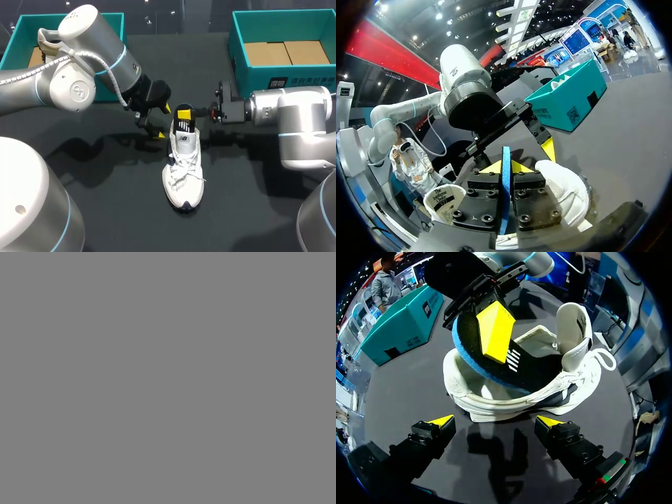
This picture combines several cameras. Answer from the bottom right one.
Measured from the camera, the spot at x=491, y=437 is 16.7 centimetres away.
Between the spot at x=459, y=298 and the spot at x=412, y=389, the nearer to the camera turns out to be the spot at x=459, y=298.
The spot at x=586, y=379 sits 14.0 centimetres from the camera.
